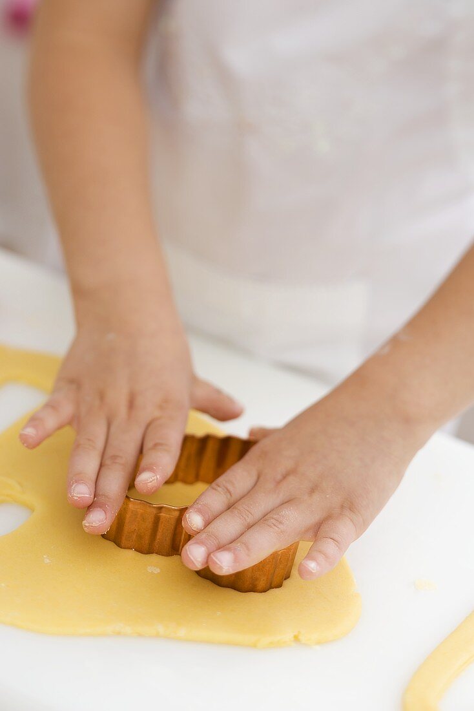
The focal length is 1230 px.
(1) The copper cookie cutter at (170, 528) — how wide is it in reality in centimeters?
Solution: 7.6
(2) At what distance from the camera does the copper cookie cutter at (170, 528) appear in centimeters?
Solution: 51.9
